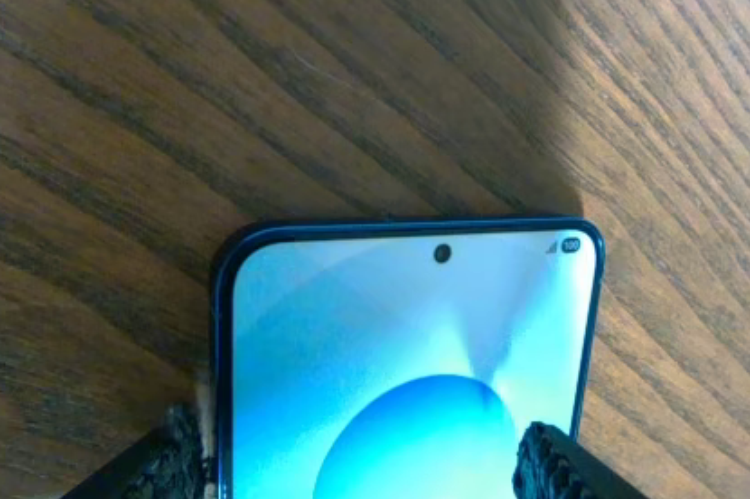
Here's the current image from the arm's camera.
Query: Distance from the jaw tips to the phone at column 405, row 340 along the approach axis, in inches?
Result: 0.5 in
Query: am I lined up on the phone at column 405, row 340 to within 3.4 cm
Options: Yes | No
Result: Yes
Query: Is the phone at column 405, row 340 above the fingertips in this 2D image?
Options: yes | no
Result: yes
